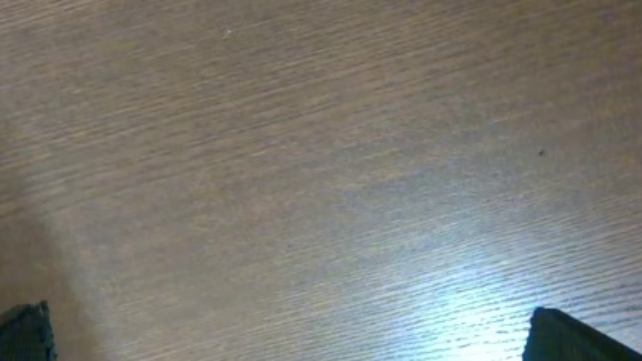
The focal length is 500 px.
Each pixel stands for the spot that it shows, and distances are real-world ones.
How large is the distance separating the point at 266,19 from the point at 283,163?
0.269 feet

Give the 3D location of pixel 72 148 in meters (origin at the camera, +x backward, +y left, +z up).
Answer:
(-0.276, 0.143, 0.018)

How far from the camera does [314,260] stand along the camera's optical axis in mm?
296

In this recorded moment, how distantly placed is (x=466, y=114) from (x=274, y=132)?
0.11 meters

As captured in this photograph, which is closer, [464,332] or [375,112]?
[375,112]

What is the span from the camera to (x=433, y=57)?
282mm

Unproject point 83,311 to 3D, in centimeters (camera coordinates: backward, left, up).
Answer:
(-29.2, 14.2, -7.8)

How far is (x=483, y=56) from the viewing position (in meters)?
0.28

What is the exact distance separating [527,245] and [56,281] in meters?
0.28

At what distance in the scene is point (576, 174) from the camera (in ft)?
0.98

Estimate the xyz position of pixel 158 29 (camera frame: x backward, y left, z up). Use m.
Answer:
(-0.269, 0.091, 0.085)

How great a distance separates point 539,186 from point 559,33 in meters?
0.09

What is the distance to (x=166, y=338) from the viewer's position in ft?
0.98

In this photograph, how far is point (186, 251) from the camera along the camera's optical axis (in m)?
0.29

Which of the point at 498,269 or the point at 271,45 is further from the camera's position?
the point at 498,269

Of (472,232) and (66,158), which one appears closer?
(66,158)

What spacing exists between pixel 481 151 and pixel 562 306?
0.349 ft

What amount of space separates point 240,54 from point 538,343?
8.74 inches

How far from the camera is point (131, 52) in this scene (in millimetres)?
270

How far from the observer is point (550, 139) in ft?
0.97

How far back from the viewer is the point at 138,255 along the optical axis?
289 millimetres
